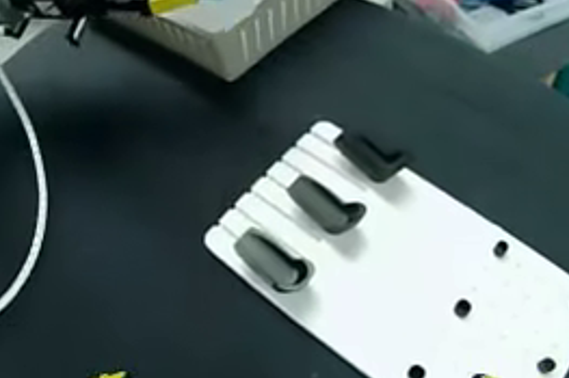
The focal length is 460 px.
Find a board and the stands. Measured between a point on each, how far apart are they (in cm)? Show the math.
Board: at (446, 299), depth ~ 32.9 cm
Stands: at (299, 201), depth ~ 35.3 cm
Gap in the image plane ~ 13.4 cm
Depth gap = 35.3 - 32.9 = 2.4 cm
Straight-line distance = sqrt(gap in the image plane**2 + depth gap**2) = sqrt(13.4**2 + 2.4**2) = 13.6 cm
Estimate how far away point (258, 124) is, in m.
0.44
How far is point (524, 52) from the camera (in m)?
0.68
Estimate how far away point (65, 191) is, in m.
0.43
